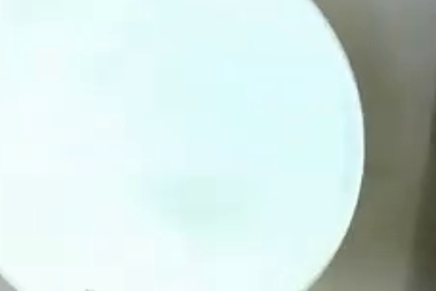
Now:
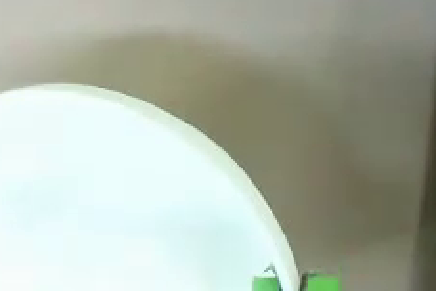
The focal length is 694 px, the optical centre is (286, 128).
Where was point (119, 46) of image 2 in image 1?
out of view
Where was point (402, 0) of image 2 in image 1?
out of view
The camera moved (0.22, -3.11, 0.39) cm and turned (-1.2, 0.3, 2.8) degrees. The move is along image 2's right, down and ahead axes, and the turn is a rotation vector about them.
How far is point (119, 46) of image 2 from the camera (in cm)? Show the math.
Match in image 1: out of view, so can't triangulate
Depth by eye ≈ 20.3 cm
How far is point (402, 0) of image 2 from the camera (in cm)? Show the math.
Match in image 1: out of view, so can't triangulate
Depth by eye ≈ 19.5 cm
